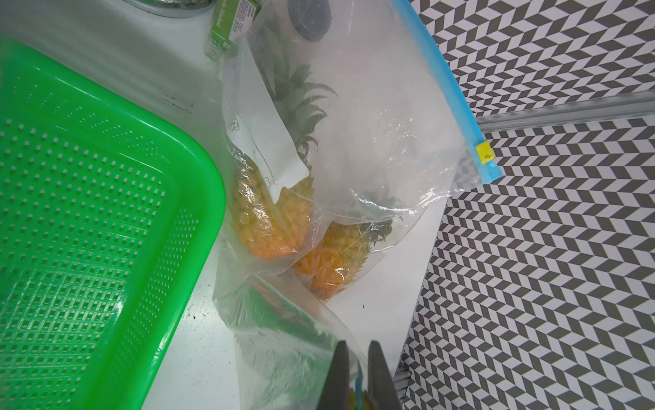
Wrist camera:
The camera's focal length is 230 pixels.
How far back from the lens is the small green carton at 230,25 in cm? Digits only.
22.6
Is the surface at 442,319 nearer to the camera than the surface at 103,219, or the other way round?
surface at 103,219
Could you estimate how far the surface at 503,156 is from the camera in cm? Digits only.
61.4
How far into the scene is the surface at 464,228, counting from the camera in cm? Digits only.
66.2
